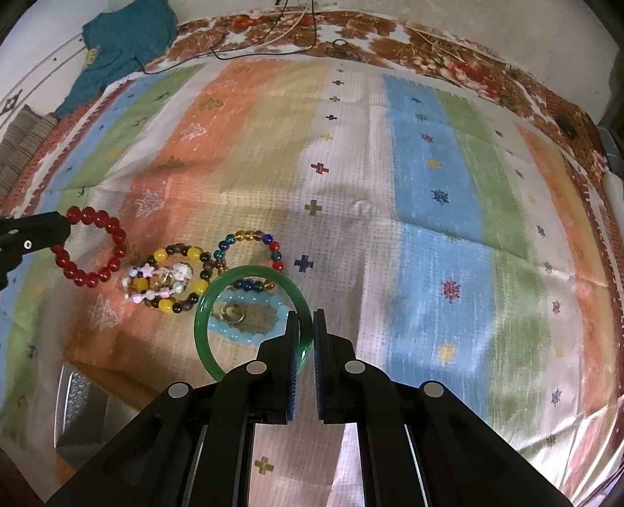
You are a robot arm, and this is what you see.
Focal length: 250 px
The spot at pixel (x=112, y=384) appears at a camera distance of 15.4 centimeters.
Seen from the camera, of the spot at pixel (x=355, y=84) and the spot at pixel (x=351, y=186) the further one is the spot at pixel (x=355, y=84).
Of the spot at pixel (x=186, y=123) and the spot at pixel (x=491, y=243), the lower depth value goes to the spot at pixel (x=491, y=243).
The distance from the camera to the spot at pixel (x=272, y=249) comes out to 22.2 centimeters.
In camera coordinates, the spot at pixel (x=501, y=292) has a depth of 20.9 centimeters.
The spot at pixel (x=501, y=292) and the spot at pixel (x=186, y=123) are 46.7 centimeters apart.
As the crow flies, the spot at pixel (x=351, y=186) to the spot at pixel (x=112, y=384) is 31.3 centimeters.
